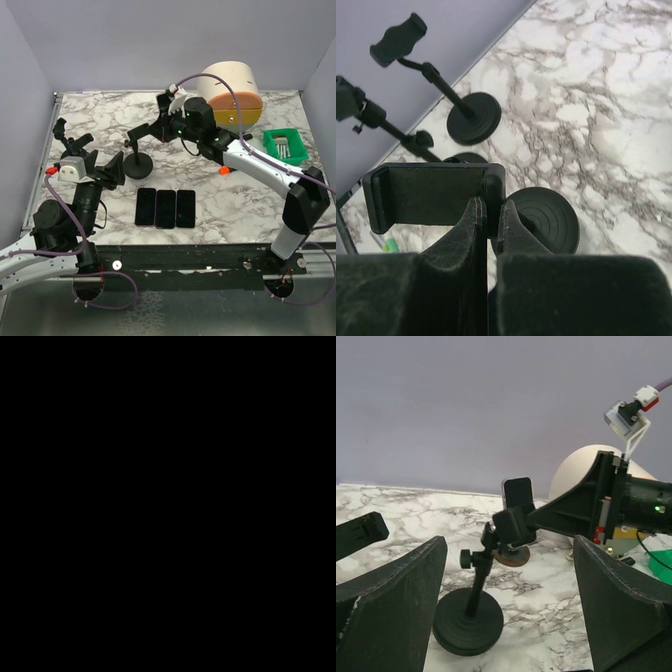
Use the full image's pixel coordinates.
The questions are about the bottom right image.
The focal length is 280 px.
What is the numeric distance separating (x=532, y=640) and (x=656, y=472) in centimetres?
73.0

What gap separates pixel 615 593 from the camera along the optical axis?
0.265 feet

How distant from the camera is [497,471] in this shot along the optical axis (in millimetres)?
802

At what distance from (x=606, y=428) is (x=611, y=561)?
756 millimetres

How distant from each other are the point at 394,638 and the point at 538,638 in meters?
0.463

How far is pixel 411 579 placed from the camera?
10.3 centimetres

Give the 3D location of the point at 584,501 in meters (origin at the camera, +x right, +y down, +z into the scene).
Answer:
(0.090, -0.003, 0.299)

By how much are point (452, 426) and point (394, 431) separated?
139 mm

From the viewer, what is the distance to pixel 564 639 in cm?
50.2

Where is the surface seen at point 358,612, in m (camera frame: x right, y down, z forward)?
(-0.037, 0.028, 0.071)

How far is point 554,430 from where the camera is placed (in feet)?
2.462

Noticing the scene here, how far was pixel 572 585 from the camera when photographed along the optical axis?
2.011ft

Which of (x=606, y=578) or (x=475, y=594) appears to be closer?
(x=606, y=578)

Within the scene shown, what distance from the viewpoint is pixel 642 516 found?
0.897 ft

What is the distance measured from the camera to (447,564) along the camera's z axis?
1.932 feet

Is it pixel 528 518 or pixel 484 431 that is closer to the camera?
pixel 528 518
